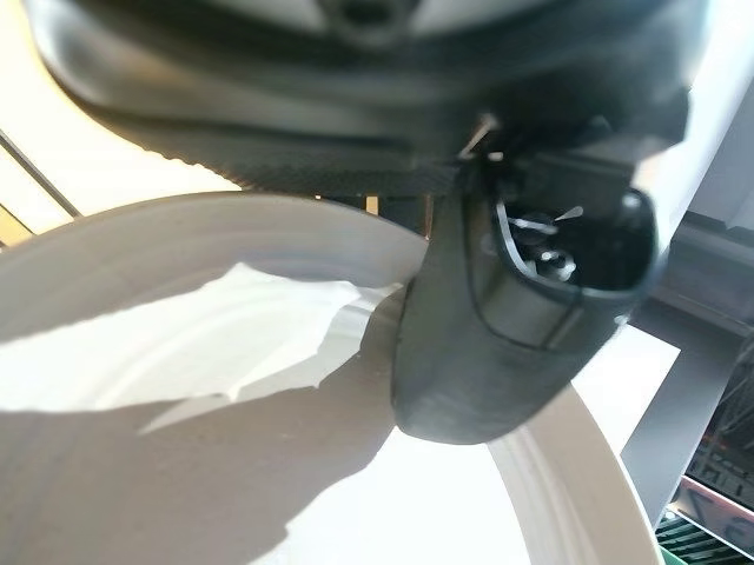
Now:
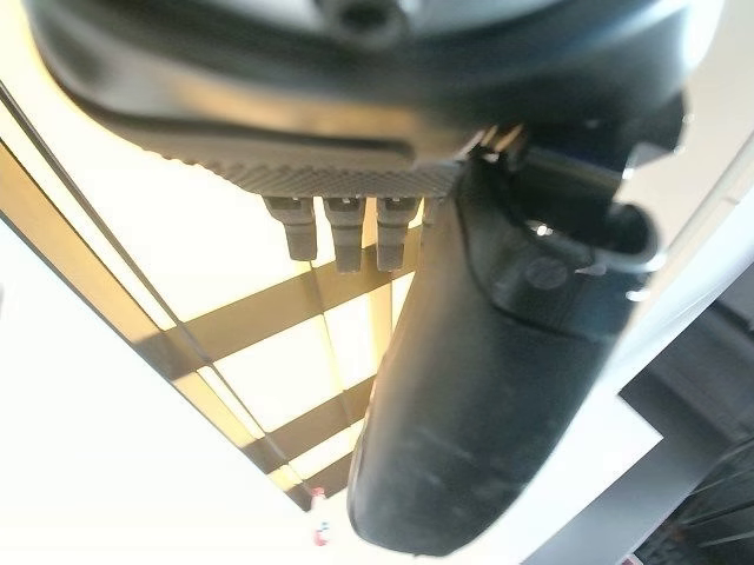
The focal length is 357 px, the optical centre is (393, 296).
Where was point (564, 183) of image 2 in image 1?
on the gripper
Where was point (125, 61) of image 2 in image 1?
on the gripper
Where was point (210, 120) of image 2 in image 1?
on the gripper
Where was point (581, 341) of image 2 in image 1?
on the gripper
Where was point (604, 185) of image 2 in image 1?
on the gripper
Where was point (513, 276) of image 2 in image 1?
on the gripper
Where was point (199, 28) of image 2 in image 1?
on the gripper
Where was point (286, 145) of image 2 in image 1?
on the gripper
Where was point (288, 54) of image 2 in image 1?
on the gripper
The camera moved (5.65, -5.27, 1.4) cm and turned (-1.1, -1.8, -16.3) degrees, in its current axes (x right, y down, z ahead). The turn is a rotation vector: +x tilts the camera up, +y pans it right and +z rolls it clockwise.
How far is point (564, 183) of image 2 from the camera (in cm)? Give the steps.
In image 1: it moves with the camera, so can't triangulate
Depth ≈ 5.1 cm
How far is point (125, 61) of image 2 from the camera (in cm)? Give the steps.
In image 1: it moves with the camera, so can't triangulate
Depth ≈ 4.9 cm
